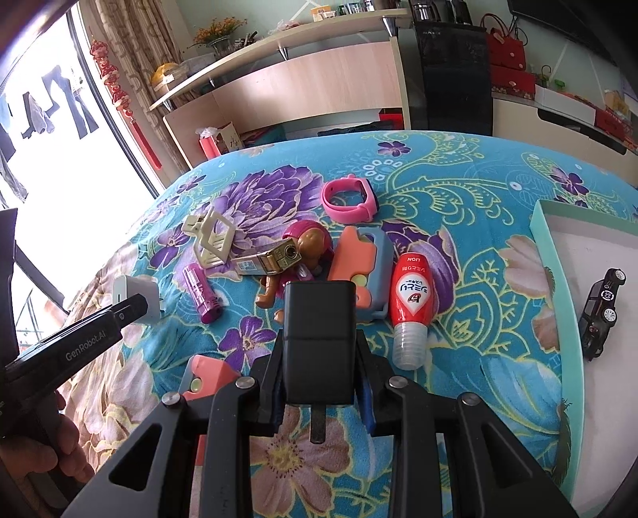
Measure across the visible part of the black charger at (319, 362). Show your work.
Physical span ≈ 2.6 cm
Edges: (282, 361), (354, 363)
Apparent span = √((354 - 282)² + (363 - 361)²) = 72 px
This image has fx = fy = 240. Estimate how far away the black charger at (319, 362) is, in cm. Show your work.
Depth = focal length · physical span / apparent span = 240 · 2.6 / 72 = 8.7 cm
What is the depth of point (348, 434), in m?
0.109
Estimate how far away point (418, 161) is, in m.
0.242
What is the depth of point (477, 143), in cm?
24.1
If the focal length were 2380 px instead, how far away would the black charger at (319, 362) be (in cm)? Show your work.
Depth = focal length · physical span / apparent span = 2380 · 2.6 / 72 = 85.9 cm
